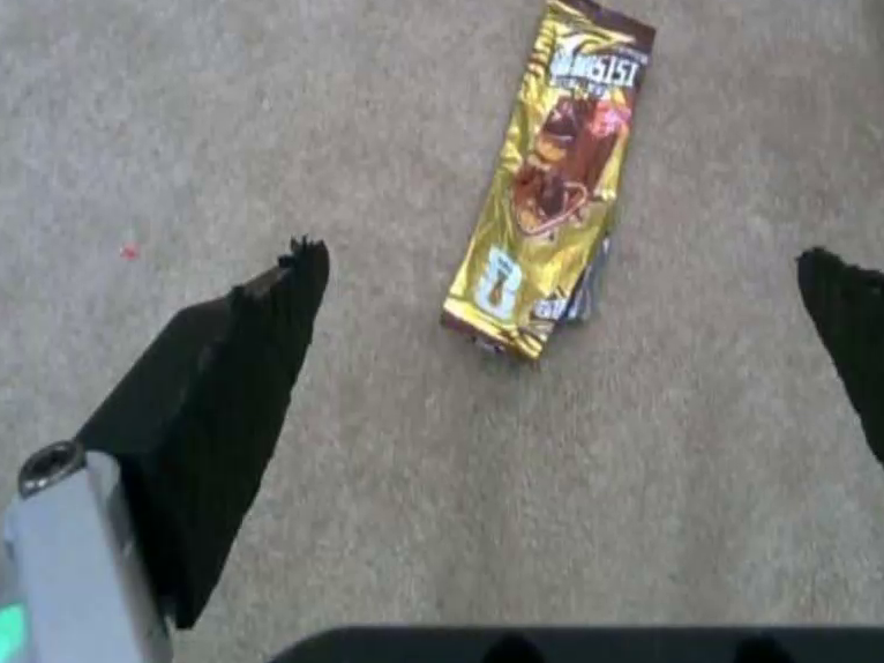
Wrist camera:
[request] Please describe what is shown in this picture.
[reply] A shiny gold and brown snack package lies on a greyish-beige carpet-like surface, with the dark fingers of a gripper visible at the left and right.
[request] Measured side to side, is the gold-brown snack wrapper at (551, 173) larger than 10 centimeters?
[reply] no
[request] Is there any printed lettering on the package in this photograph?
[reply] Yes, there is.
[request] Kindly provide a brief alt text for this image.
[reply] Gold and brown snack package on a carpet-like surface between gripper fingers.
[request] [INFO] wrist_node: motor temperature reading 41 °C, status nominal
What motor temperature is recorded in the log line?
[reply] 41 °C
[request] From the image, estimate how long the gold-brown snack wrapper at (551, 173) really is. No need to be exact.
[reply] roughly 20 centimeters
